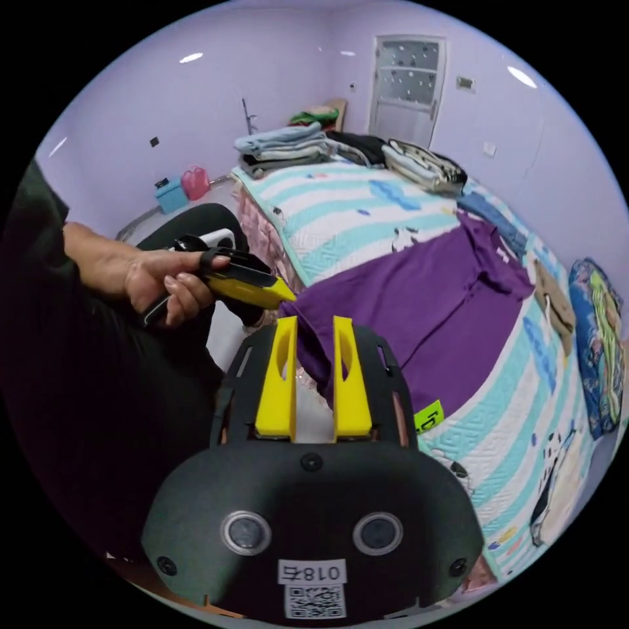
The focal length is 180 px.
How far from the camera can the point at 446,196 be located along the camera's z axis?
60.0 cm

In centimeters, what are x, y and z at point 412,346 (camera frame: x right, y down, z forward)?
(16.2, 4.4, 27.7)

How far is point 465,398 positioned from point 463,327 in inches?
5.20

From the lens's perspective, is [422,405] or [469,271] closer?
[422,405]

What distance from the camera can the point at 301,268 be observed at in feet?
1.363

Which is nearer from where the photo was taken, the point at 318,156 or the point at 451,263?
the point at 451,263

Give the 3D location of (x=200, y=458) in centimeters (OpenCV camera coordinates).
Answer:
(-3.6, 4.3, 4.1)

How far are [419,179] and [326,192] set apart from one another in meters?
0.465

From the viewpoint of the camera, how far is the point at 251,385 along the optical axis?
73 millimetres

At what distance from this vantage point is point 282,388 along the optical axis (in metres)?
0.073

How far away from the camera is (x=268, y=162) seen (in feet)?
1.939

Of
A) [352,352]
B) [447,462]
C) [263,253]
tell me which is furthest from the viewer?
[263,253]

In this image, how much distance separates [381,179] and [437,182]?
24.5cm

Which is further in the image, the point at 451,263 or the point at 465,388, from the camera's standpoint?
the point at 451,263

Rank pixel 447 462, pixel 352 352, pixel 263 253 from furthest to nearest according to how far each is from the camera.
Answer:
pixel 263 253, pixel 447 462, pixel 352 352

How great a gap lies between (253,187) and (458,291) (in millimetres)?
741

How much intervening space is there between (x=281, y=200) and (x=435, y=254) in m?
0.468

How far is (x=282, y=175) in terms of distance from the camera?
577mm

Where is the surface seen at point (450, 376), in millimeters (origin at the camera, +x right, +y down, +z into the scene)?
(224, 92, 245)

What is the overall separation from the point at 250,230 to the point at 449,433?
0.850 m

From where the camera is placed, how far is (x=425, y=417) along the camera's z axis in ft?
0.734

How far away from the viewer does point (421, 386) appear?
9.79 inches

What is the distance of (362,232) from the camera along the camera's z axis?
41.2 centimetres
